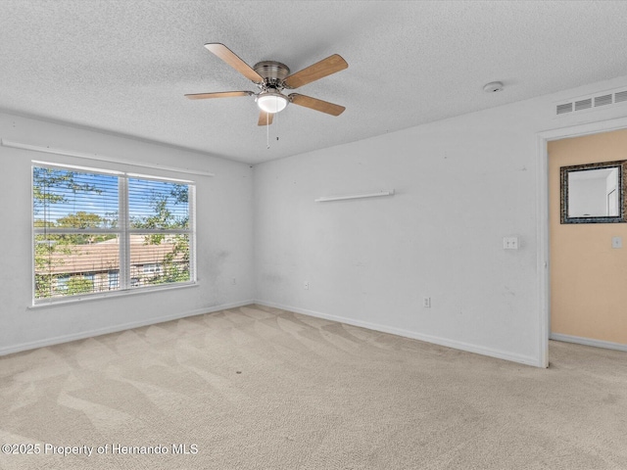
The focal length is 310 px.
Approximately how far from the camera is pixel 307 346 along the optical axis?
3.52m

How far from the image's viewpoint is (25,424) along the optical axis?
205cm

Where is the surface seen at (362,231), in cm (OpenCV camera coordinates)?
(67, -5, 424)

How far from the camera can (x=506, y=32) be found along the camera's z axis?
2020 millimetres

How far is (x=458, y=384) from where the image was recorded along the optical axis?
8.48ft

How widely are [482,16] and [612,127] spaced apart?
1740mm

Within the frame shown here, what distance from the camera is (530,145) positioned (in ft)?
9.86

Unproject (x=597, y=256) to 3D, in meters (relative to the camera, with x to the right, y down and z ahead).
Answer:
(3.15, 0.23, 3.50)

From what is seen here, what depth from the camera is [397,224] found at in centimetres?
390

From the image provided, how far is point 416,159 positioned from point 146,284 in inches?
157

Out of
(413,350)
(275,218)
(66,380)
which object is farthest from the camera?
(275,218)

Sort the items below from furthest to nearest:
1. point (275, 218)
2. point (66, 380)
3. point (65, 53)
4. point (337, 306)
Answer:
1. point (275, 218)
2. point (337, 306)
3. point (66, 380)
4. point (65, 53)

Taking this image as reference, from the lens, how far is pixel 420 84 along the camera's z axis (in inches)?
107

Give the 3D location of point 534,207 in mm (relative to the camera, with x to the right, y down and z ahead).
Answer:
(2093, -265, 2982)

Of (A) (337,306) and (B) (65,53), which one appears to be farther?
(A) (337,306)

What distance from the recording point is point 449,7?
180 centimetres

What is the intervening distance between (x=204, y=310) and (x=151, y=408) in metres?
2.80

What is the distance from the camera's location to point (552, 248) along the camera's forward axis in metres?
3.79

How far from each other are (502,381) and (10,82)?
4789 mm

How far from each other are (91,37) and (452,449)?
337 centimetres

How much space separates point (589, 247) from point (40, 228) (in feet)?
20.4

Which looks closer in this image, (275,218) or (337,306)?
(337,306)

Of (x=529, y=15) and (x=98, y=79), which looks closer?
(x=529, y=15)
